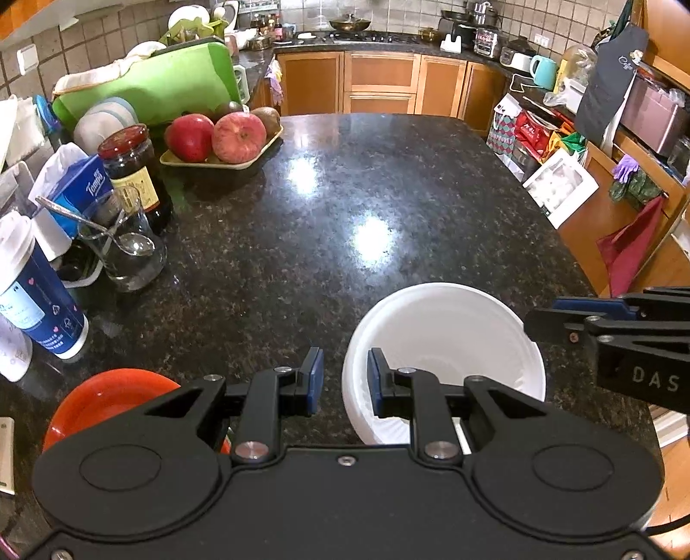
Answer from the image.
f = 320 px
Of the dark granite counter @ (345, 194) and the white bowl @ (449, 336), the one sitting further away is the dark granite counter.
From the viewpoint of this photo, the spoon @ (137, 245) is 30.3 cm away.
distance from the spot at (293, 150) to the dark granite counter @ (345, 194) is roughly 15.1 cm
